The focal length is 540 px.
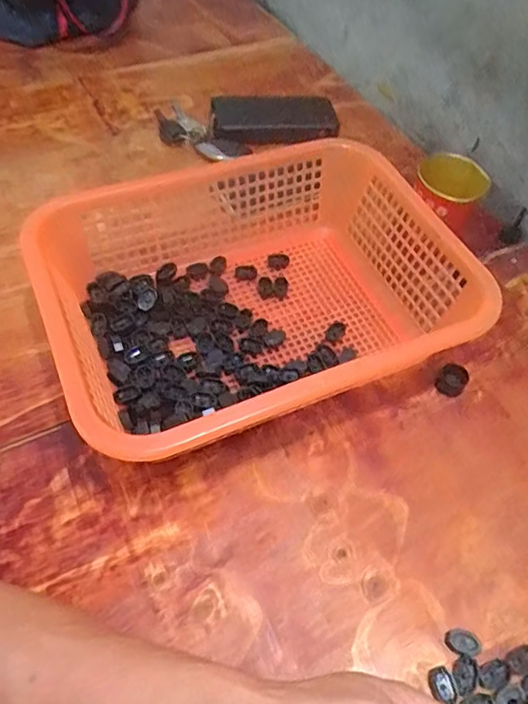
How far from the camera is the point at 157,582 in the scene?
1.208 ft

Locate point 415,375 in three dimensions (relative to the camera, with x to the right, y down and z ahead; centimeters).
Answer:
(13.5, 2.1, 47.8)

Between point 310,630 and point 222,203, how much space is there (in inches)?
14.36

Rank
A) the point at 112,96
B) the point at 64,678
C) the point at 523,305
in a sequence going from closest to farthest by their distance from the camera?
the point at 64,678, the point at 523,305, the point at 112,96

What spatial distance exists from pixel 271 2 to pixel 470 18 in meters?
0.412

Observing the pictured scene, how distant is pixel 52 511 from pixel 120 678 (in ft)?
0.465

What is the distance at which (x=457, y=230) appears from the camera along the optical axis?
585mm

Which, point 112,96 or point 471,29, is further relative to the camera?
point 112,96

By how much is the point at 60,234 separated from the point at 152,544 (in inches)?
10.40

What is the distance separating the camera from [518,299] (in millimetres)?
540

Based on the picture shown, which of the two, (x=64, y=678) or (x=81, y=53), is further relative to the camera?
(x=81, y=53)

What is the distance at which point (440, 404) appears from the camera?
1.536ft

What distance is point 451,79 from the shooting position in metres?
0.618

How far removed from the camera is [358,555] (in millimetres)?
387

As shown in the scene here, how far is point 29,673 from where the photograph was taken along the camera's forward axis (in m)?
0.282

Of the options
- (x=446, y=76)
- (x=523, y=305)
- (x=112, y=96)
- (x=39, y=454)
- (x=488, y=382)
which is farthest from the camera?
(x=112, y=96)

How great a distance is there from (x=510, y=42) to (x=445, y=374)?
35.1 centimetres

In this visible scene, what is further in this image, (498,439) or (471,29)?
(471,29)

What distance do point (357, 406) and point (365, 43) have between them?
534mm

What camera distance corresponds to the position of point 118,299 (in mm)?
487

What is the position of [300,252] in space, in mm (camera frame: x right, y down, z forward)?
(38, -102, 553)

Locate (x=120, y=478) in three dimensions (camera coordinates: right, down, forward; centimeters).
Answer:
(-11.0, 9.7, 41.2)

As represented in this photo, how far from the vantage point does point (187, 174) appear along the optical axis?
0.476 meters
